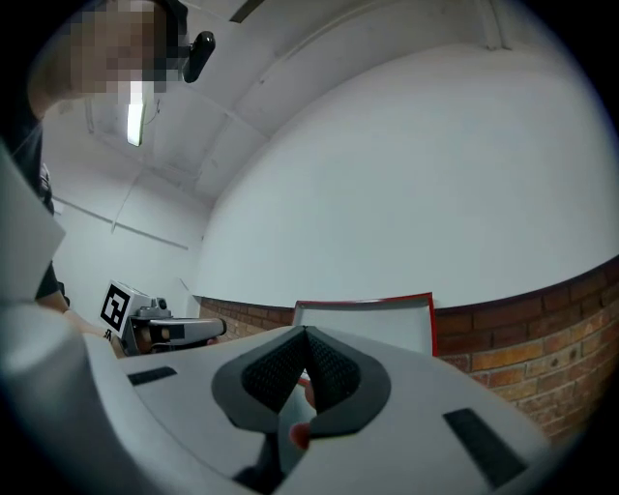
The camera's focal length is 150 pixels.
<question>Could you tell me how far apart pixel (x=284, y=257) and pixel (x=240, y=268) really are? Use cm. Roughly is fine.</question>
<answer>43</answer>
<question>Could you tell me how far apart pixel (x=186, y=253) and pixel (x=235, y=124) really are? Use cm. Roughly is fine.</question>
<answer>208</answer>
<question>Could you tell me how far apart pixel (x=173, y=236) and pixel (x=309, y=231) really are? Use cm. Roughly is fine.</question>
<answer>264</answer>
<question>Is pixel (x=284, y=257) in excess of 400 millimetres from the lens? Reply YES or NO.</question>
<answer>YES</answer>
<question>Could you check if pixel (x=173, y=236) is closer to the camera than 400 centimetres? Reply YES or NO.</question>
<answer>YES</answer>
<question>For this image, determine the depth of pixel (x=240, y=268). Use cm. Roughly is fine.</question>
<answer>87</answer>
